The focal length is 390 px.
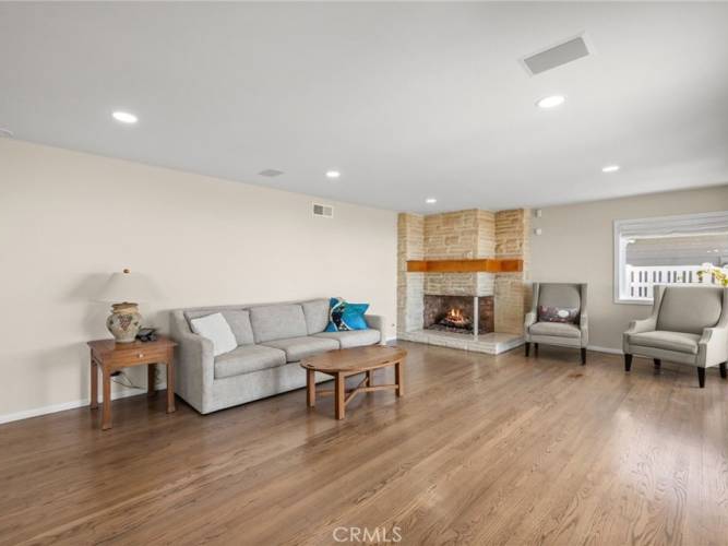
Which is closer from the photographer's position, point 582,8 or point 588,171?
point 582,8

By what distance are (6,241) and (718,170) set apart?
22.1 ft

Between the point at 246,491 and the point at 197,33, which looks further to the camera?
the point at 246,491

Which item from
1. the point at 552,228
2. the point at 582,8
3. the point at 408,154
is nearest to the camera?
the point at 582,8

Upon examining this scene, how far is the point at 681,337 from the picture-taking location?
4.34 meters

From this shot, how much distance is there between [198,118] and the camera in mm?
2687

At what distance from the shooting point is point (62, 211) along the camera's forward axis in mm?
3324

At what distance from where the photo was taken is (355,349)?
3.98 m

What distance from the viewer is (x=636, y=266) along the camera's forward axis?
562 cm

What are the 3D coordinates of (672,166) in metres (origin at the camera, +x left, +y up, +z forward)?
(-3.09, 1.06, 3.92)

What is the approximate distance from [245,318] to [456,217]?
13.3ft

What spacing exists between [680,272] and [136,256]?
22.1 ft

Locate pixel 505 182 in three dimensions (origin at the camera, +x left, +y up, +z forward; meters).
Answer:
(-1.66, 1.06, 4.56)

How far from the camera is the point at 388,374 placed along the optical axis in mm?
4587

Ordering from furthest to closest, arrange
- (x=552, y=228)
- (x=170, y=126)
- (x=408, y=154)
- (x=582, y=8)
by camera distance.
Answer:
(x=552, y=228)
(x=408, y=154)
(x=170, y=126)
(x=582, y=8)

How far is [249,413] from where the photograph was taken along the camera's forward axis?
333 centimetres

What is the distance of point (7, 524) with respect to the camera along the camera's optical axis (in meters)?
1.86

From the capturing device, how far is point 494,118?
8.79 ft

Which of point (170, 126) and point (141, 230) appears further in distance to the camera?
point (141, 230)

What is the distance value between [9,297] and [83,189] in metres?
1.07

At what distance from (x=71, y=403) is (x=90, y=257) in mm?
1310

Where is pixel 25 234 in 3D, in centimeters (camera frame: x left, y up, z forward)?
(279, 32, 314)

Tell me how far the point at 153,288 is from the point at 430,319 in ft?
15.7
